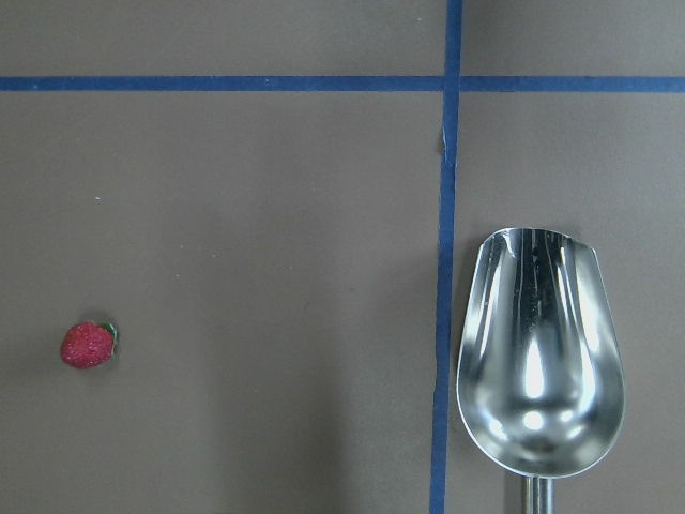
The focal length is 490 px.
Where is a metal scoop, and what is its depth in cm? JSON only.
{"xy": [541, 401], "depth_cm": 30.7}
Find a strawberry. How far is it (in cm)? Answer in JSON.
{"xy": [89, 345], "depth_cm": 32.8}
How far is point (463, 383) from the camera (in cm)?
31.5
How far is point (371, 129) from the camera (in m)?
0.332
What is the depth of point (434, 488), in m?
0.341
